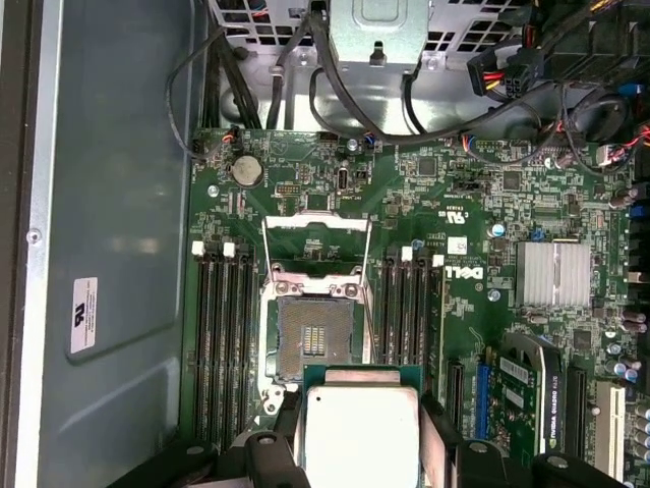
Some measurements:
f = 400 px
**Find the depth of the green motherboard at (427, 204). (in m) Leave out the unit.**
0.276

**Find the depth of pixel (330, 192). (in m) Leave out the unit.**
0.278

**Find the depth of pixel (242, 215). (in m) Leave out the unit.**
0.278

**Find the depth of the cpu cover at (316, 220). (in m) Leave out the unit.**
0.225

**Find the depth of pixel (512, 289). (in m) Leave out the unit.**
0.273

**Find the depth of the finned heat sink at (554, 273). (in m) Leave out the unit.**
0.263

